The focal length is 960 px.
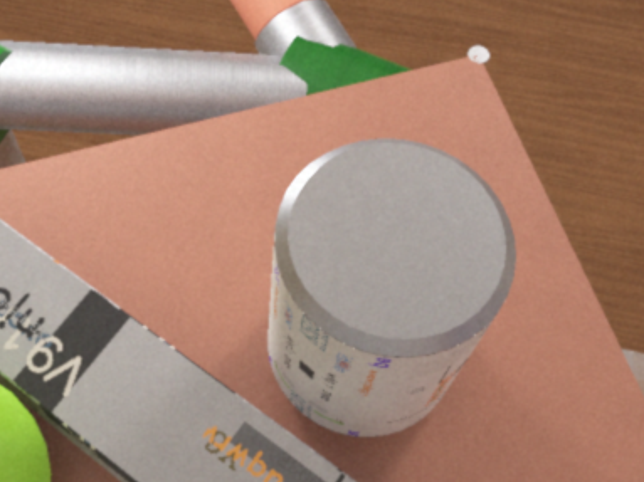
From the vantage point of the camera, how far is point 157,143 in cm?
43.4

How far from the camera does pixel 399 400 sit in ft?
1.103

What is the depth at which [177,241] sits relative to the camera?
1.361 feet

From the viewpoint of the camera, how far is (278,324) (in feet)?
1.102

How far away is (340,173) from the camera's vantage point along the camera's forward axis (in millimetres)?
309

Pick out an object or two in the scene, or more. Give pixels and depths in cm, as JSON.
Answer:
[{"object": "can", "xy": [384, 282], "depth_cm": 29.5}, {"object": "box", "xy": [155, 417], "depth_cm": 34.4}]
